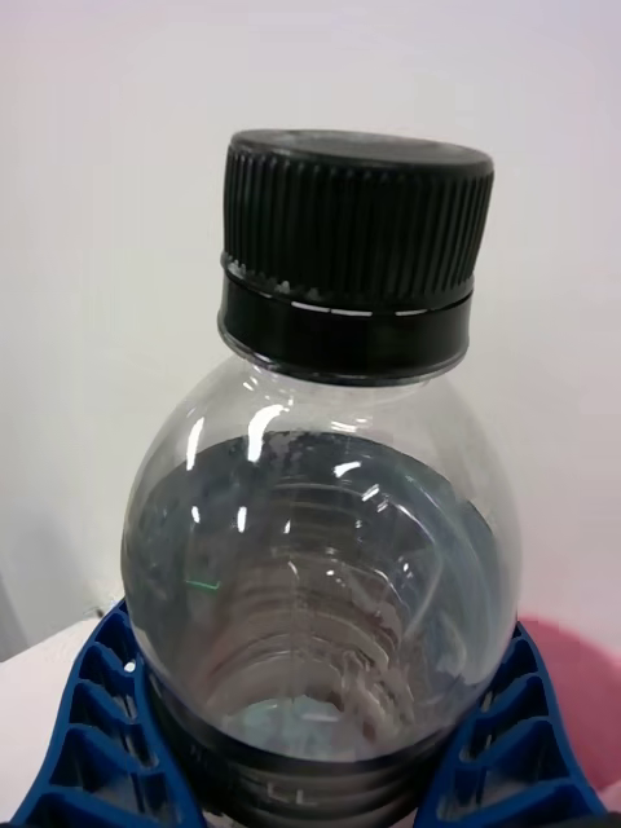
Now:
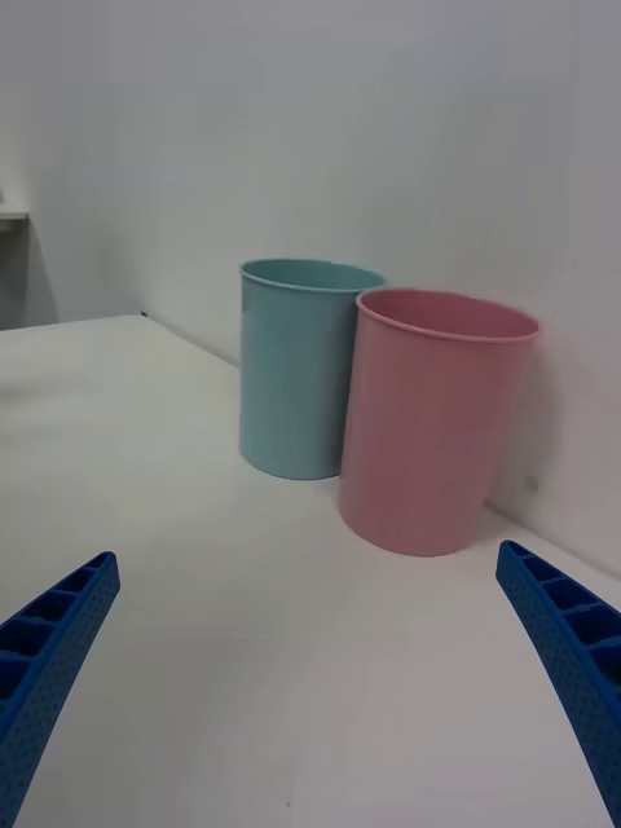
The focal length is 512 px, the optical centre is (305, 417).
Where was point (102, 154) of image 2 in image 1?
[24, 450]
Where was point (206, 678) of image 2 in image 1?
out of view
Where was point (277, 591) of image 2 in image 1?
out of view
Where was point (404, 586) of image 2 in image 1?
out of view
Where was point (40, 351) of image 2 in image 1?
out of view
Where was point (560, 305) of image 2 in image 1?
out of view
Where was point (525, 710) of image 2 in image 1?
out of view
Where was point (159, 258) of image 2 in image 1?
[101, 554]
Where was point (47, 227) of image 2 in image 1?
out of view
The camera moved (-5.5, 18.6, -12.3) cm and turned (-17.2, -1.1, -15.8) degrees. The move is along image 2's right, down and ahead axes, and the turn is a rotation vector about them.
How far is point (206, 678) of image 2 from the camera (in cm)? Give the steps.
In image 1: out of view, so can't triangulate
Depth: about 35.5 cm
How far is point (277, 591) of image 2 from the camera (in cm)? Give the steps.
In image 1: out of view, so can't triangulate
Depth: about 43.2 cm
